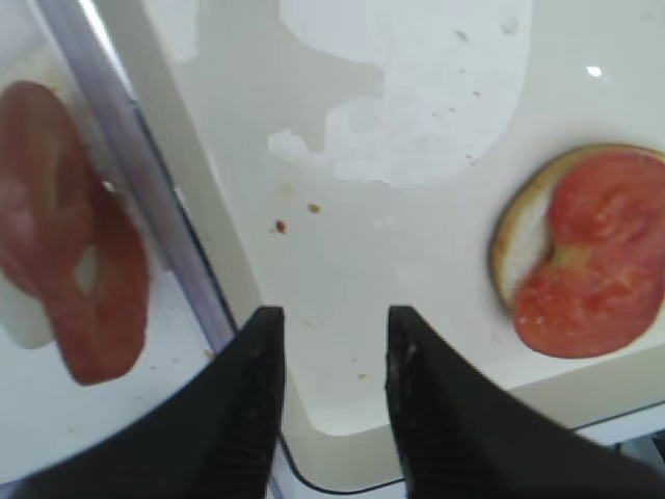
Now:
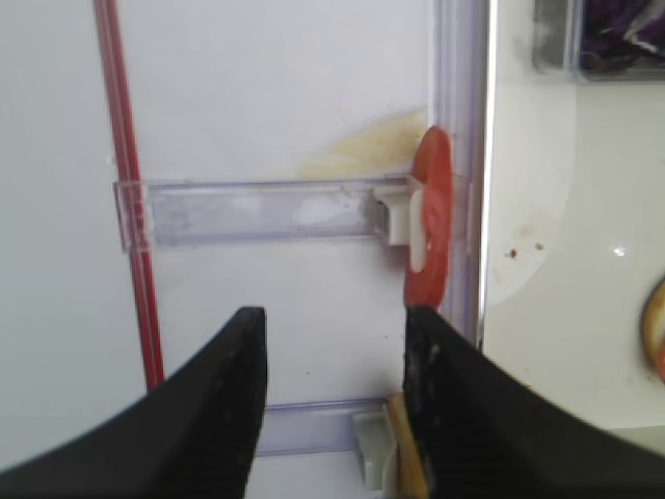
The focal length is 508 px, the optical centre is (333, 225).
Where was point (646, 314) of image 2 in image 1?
[494, 257]
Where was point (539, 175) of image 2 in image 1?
[277, 107]
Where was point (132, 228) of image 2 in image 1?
out of view
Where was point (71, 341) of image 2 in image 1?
out of view
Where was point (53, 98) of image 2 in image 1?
out of view
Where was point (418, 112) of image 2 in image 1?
[35, 55]
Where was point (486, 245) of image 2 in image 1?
[236, 225]
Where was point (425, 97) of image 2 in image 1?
[34, 26]
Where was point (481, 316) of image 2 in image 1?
hidden
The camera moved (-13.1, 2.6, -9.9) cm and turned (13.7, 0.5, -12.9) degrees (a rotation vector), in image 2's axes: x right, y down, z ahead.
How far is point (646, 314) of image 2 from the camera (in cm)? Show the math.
In image 1: (494, 257)
Lens distortion: small
With the camera's turn undone = (494, 257) rotated by (-13.7, -0.5, 12.9) degrees = (472, 419)
Shift in x = 472 - 646 = -174 px
Pixels from centre = 472 - 333 = 139 px
Depth = (focal length * move right - pixels from centre * move ahead) / shift = (508 * (-13.1) - 139 * (-9.9)) / (-174) = (-6654.8 - (-1376.1)) / (-174) = -5278.7 / (-174) = 30.3 cm
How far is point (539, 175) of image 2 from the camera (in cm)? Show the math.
In image 1: (277, 107)
Lens distortion: small
With the camera's turn undone = (277, 107) rotated by (-13.7, -0.5, 12.9) degrees = (288, 220)
Shift in x = 288 - 539 = -251 px
Pixels from centre = 288 - 333 = -45 px
Depth = (focal length * move right - pixels from centre * move ahead) / shift = (508 * (-13.1) - (-45) * (-9.9)) / (-251) = (-6654.8 - 445.5) / (-251) = -7100.3 / (-251) = 28.3 cm
